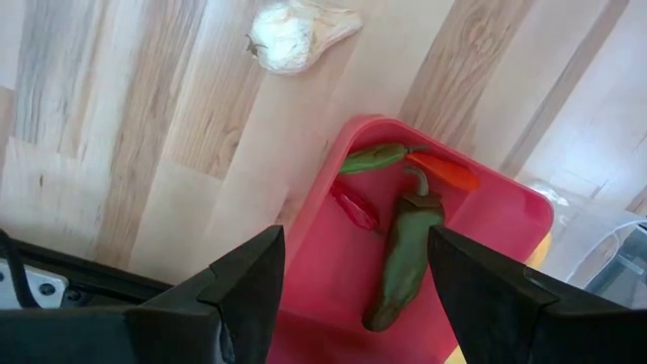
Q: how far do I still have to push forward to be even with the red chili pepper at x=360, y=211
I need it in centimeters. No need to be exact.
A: 11 centimeters along the approach axis.
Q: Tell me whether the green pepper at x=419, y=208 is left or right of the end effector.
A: Right, no doubt.
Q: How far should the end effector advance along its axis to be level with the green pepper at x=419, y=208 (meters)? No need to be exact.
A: It's 0.10 meters.
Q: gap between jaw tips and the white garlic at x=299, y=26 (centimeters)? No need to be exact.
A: The fingertips are 11 centimeters from the white garlic at x=299, y=26.
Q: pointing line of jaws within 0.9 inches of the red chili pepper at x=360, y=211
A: No.
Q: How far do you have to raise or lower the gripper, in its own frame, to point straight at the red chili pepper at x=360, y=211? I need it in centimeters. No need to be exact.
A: The up/down move of the end effector in its own frame that lines it up with the red chili pepper at x=360, y=211 is 4 centimeters down.
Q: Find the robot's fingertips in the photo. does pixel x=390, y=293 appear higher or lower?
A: In the photo, pixel x=390, y=293 appears lower than the robot's fingertips.
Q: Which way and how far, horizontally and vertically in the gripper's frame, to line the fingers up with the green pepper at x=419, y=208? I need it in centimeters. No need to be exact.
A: The alignment correction needed for the green pepper at x=419, y=208 in the tool frame is 5 centimeters right and 3 centimeters down.
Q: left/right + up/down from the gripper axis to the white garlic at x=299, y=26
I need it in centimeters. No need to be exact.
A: The sideways and vertical offset from the gripper's axis to the white garlic at x=299, y=26 is 2 centimeters left and 7 centimeters up.
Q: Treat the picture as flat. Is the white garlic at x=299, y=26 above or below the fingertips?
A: The white garlic at x=299, y=26 appears above the fingertips in the picture.
